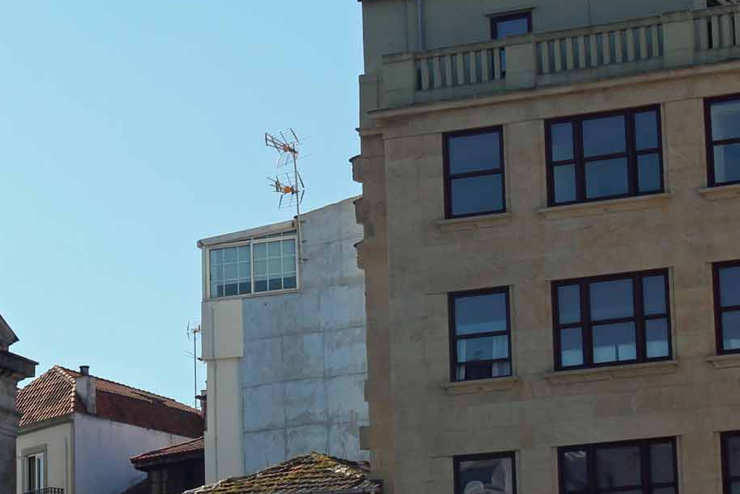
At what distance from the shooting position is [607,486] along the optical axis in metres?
42.8

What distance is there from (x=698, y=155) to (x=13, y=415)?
3510 cm

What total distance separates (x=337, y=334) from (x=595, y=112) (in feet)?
97.3

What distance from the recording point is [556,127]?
44.2m

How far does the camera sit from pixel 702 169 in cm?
4322

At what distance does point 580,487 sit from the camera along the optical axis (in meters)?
43.0

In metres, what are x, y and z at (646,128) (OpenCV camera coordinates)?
(4.43, -1.89, 43.70)

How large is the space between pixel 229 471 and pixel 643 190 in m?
30.6

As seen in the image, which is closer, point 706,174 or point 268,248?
point 706,174

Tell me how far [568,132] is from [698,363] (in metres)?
4.44

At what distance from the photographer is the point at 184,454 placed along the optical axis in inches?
2947

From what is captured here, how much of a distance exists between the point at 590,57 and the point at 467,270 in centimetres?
400

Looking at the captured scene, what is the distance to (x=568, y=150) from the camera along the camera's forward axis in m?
44.2

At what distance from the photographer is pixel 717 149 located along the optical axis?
43299 millimetres

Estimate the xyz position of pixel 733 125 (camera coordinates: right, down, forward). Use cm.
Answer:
(575, -192, 4328)

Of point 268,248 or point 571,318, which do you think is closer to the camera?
point 571,318

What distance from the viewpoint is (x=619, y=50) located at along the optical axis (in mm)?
44145

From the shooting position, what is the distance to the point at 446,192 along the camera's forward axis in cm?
4477

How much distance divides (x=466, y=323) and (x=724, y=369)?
4385 mm

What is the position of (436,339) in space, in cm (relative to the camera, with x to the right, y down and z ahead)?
(108, 151, 4427)

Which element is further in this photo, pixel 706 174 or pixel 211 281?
pixel 211 281
